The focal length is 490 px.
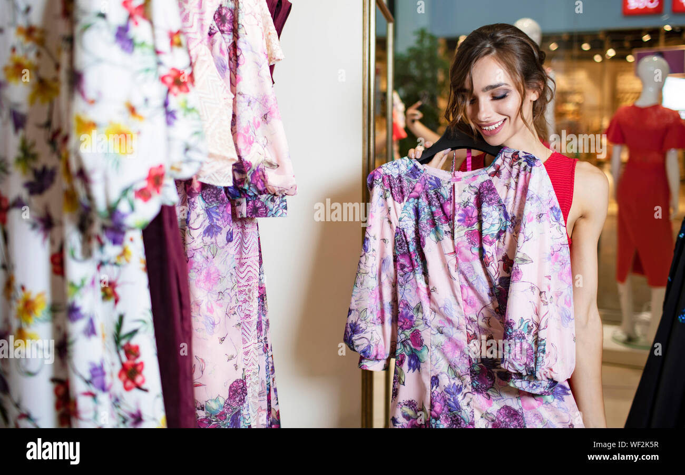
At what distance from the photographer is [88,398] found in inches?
27.1

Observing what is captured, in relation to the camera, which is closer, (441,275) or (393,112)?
(441,275)

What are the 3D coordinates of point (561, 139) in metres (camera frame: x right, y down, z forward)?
(1.06, -0.47, 2.37)

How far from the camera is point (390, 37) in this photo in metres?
1.78

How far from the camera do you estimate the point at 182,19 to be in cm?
92

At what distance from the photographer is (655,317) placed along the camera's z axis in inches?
111

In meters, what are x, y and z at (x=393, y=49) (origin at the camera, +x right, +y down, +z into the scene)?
(0.19, -0.71, 1.85)

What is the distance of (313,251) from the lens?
5.44ft

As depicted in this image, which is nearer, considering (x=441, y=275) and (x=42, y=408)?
(x=42, y=408)

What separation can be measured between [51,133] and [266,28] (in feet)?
1.88

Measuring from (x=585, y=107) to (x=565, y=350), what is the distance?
84.0 inches

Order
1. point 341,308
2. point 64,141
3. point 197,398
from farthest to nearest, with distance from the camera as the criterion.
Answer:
point 341,308, point 197,398, point 64,141

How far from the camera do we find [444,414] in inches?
45.7

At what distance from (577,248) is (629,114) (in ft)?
6.42

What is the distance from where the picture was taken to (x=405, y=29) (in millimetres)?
1935

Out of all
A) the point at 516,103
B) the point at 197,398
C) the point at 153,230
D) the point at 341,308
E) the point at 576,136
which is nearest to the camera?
the point at 153,230

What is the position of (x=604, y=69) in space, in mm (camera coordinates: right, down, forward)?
(1451, -931, 2719)

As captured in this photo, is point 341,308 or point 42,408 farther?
point 341,308

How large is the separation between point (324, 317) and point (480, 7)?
1356 millimetres

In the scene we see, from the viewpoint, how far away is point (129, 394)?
719 millimetres

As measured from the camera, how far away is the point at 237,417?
1.07m

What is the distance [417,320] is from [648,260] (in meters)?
2.22

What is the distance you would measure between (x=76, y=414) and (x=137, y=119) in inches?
16.6
